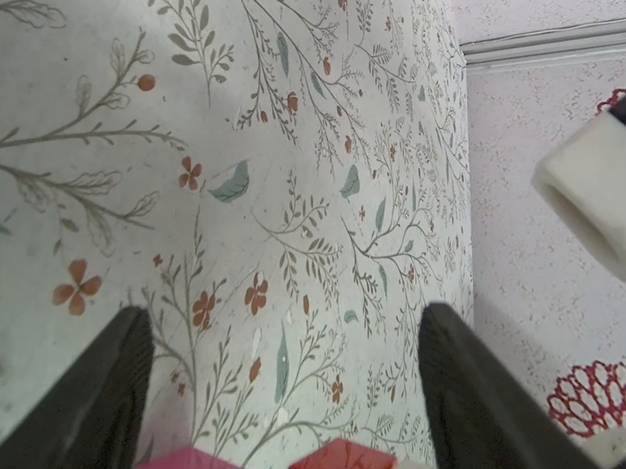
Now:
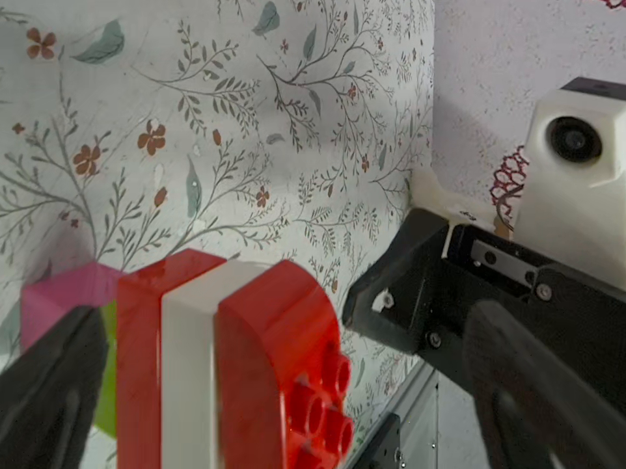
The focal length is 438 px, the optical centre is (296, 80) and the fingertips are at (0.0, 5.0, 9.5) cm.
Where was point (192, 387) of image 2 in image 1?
out of view
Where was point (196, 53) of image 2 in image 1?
[298, 206]
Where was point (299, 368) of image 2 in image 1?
out of view
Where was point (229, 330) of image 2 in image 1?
out of view
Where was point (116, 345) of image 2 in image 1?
out of view
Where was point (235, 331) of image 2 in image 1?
out of view
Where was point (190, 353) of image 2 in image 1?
out of view
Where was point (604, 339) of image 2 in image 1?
out of view
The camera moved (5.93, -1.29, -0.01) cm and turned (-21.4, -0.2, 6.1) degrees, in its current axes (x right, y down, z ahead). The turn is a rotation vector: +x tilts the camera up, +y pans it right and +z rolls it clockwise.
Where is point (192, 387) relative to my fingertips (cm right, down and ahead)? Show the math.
In image 1: out of view, so can't triangulate
Depth by eye ~ 11.8 cm
Right of the camera ~ -2.8 cm
Down from the camera ~ 7.8 cm
Offset = (right, down, depth) - fingertips = (-2.8, 7.8, 11.8) - (0.0, 5.0, 9.5) = (-2.8, 2.8, 2.3) cm
Would the fingertips close on that exact spot? no
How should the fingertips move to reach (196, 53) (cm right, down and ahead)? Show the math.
In image 1: (298, 206)
Lens distortion: small
With the camera's turn undone = (298, 206) rotated by (21.4, 0.2, -6.1) degrees = (304, 38)
Shift in x = 304 - 196 = 108 px
Pixels from centre = 304 - 296 = 8 px
Depth = (focal length * move right - pixels from centre * move ahead) / shift = (438 * 5.93 - 8 * (-0.01)) / 108 = (2597.34 - (-0.08)) / 108 = 2597.42 / 108 = 24.1 cm
Right of the camera = (x - centre x) * depth / focal length = (196 - 296) * 24.1 / 438 = -5.5 cm
Down from the camera = (y - centre y) * depth / focal length = (53 - 80) * 24.1 / 438 = -1.5 cm
Offset = (right, down, depth) - fingertips = (-5.5, -1.5, 24.1) - (0.0, 5.0, 9.5) = (-5.5, -6.5, 14.6) cm
Would the fingertips close on that exact spot? no
